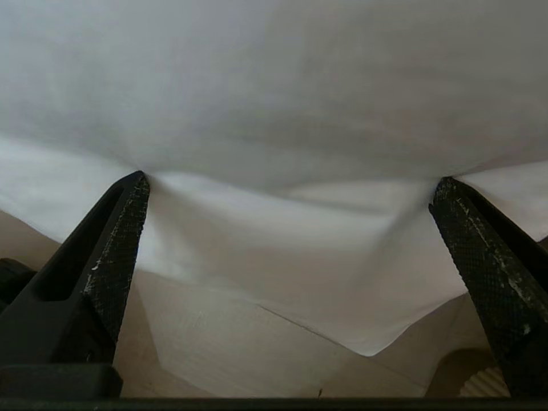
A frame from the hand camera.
From where this photo was taken, how far away is the point at (29, 234), in cm? Answer: 65 centimetres
Could you estimate how far the point at (228, 325) is from the camera, in cm? Answer: 60 centimetres
I want to know how far the point at (334, 379) is from the camera. Give it in cm. Answer: 58 centimetres
Please report the distance between the lens and the point at (163, 328). Give it in cm. Answer: 61 centimetres
Depth to the point at (241, 370), please. Give it in cm. Answer: 59 centimetres
